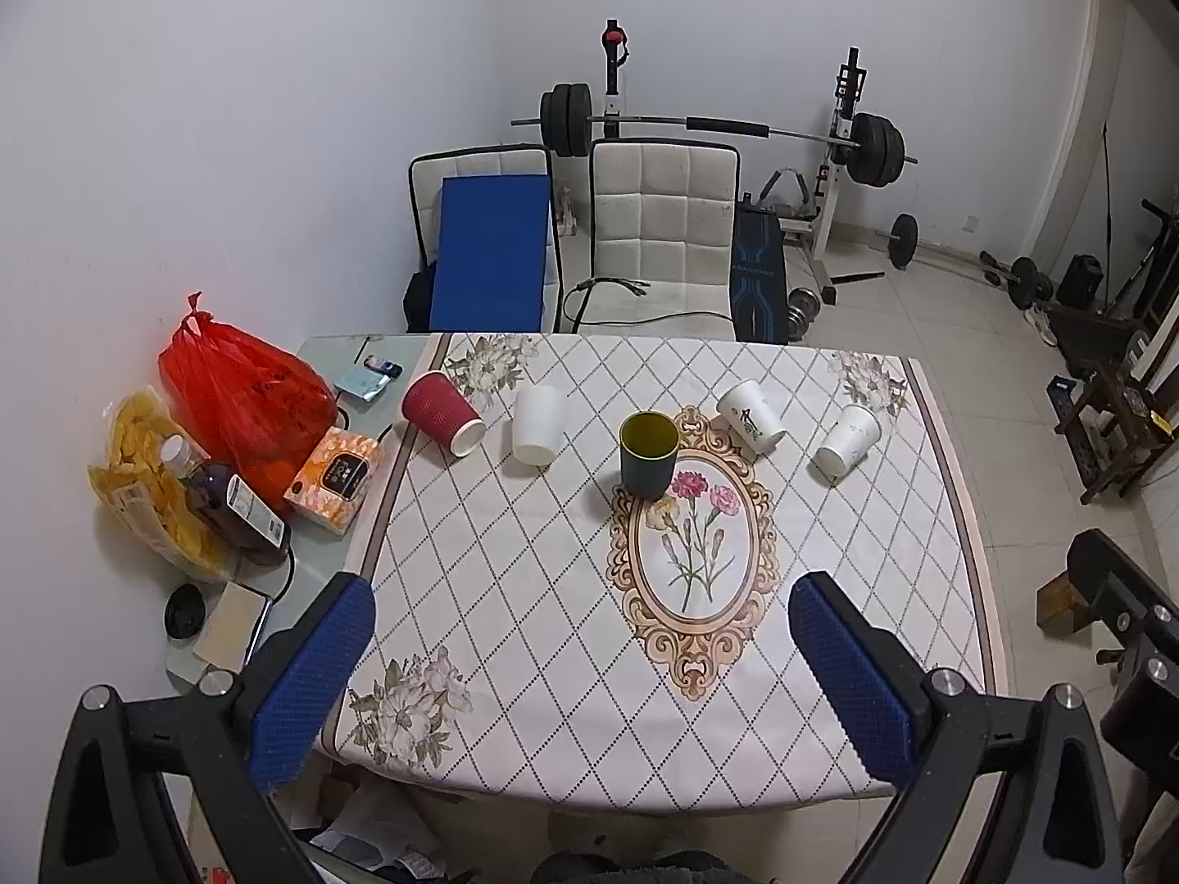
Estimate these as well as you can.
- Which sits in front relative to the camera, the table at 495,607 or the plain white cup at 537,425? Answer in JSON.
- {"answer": "table"}
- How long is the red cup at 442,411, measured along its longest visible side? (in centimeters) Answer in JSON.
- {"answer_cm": 12.5}
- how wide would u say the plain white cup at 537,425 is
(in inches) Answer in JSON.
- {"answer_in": 2.7}
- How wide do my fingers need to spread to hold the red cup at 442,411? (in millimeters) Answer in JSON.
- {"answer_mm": 74}
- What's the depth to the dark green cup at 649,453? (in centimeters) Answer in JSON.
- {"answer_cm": 60.5}
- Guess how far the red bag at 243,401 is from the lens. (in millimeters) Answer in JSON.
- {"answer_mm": 562}
